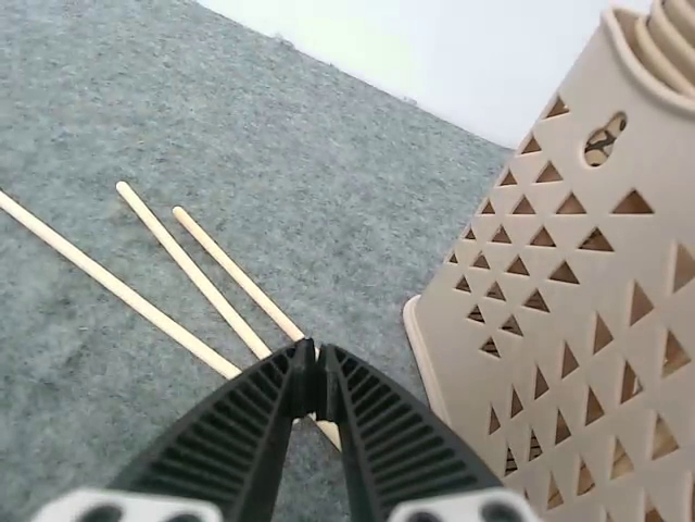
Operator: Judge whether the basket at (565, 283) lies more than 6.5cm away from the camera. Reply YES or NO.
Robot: YES
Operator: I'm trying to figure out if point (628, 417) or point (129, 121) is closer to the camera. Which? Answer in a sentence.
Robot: Between point (628, 417) and point (129, 121), the one more in the foreground is point (628, 417).
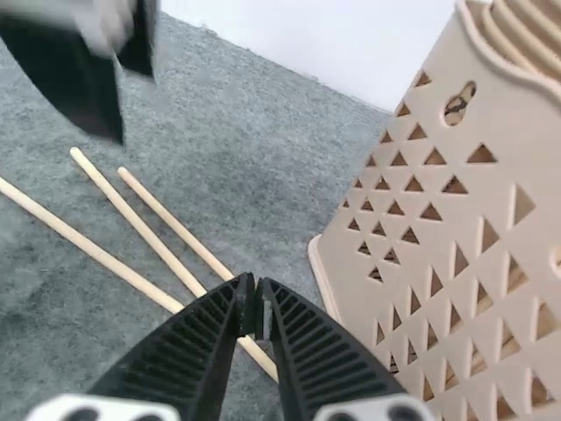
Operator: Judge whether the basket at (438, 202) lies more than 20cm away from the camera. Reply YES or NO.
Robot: NO
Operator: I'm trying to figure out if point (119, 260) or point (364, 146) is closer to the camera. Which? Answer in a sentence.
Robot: Between point (119, 260) and point (364, 146), the one more in the foreground is point (119, 260).
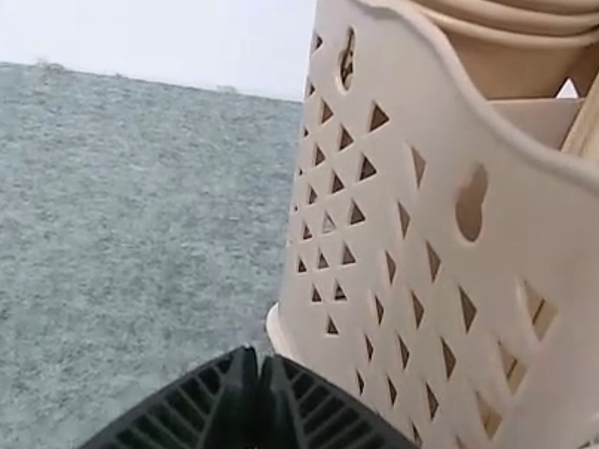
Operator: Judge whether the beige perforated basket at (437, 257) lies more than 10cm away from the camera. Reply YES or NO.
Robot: YES
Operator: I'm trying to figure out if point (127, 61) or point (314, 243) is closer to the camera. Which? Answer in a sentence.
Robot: Between point (127, 61) and point (314, 243), the one more in the foreground is point (314, 243).
